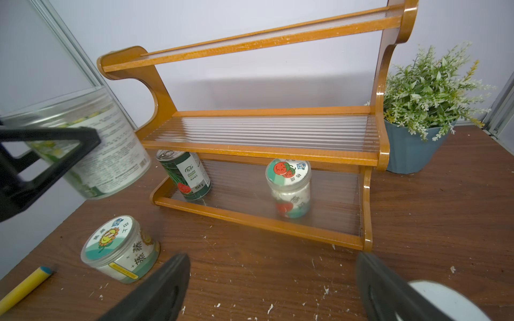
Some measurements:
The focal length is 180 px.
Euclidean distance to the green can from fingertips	35.1 cm
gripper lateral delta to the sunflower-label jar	left by 24.2 cm
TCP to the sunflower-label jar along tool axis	13.9 cm
